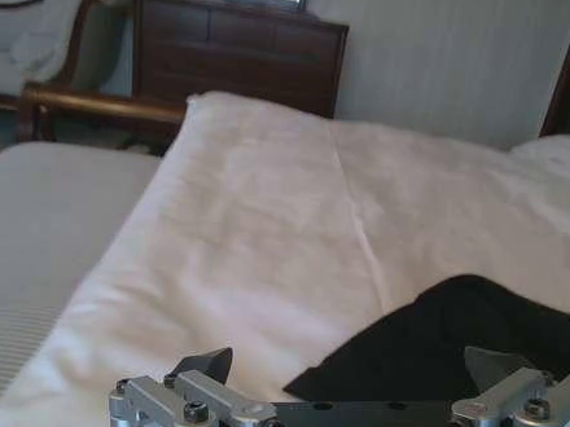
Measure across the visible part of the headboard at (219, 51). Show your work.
True size ≈ 112.1 cm
Edges: (134, 43), (340, 64)
Apparent size = √((340 − 134)² + (64 − 43)²) = 207 px
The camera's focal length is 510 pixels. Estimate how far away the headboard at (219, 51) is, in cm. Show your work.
Depth = focal length × true size / apparent size = 510 × 112.1 / 207 = 276.2 cm
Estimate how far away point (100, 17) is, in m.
2.561
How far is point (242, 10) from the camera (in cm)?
271.3
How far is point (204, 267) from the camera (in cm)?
54.8
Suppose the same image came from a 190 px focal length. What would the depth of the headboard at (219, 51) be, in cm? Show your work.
Depth = focal length × true size / apparent size = 190 × 112.1 / 207 = 102.9 cm
